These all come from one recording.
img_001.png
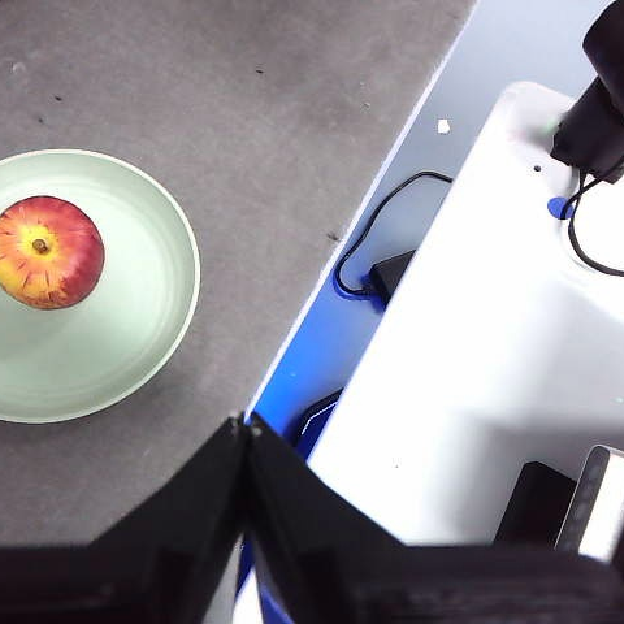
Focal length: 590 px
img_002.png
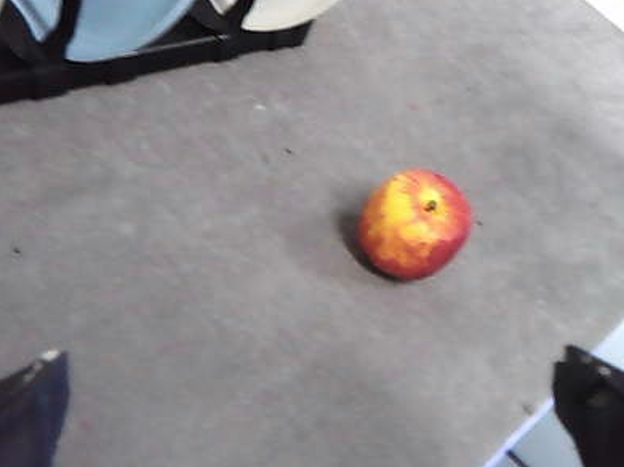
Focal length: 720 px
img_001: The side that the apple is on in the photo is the left.
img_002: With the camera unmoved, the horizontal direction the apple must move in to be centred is left.
